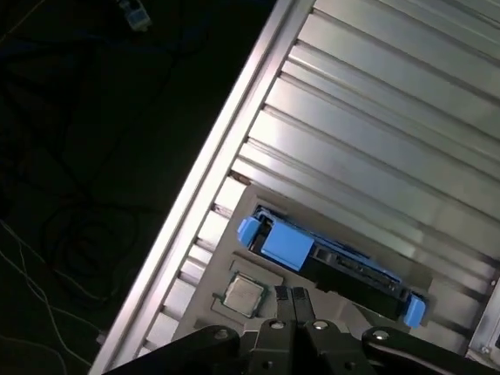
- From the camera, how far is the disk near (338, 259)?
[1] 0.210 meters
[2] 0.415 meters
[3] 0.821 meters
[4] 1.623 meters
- [1] 0.210 meters
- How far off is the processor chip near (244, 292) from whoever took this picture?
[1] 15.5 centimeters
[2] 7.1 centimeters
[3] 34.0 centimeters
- [3] 34.0 centimeters
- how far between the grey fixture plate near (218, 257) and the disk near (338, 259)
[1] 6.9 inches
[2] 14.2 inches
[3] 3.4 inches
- [1] 6.9 inches
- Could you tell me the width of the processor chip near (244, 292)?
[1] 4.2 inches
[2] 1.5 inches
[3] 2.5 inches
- [2] 1.5 inches
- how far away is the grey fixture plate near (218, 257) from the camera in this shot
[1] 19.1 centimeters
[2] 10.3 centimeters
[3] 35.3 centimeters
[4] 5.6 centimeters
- [3] 35.3 centimeters
